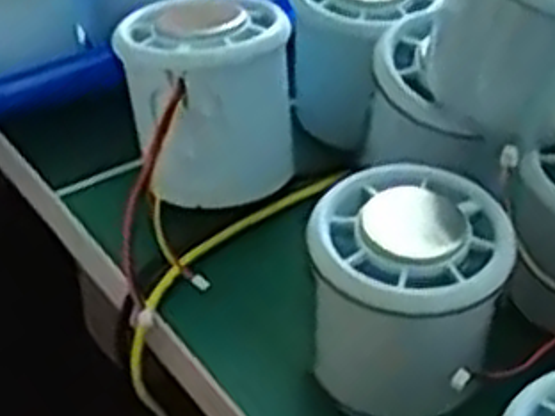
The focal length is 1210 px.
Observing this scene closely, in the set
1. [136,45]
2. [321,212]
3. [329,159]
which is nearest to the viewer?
[321,212]

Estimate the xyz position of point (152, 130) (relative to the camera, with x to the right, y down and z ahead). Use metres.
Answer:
(-0.040, -0.025, 0.401)

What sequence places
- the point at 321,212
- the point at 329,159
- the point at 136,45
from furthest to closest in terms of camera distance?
the point at 329,159, the point at 136,45, the point at 321,212

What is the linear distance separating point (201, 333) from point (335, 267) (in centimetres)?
6.9

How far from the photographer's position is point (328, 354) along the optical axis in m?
0.363

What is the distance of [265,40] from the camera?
40.0 centimetres

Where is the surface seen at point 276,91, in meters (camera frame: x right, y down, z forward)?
(0.000, -0.040, 0.422)

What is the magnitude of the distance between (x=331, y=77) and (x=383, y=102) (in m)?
0.039

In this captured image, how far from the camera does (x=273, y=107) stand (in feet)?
1.391

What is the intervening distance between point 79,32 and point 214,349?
6.33 inches

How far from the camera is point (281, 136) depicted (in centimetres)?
42.4

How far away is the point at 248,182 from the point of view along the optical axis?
43.1 cm

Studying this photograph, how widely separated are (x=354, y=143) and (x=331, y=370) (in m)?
0.096

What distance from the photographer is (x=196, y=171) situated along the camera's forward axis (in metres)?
0.434

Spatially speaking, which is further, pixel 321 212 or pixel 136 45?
pixel 136 45

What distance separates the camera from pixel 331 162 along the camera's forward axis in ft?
1.438

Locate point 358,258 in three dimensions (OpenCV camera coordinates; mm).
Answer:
(22, 14, 329)

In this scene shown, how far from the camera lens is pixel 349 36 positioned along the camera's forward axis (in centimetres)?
41.6

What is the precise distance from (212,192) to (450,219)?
127 millimetres

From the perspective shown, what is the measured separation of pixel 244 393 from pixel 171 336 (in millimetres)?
36

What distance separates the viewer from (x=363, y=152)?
421 millimetres
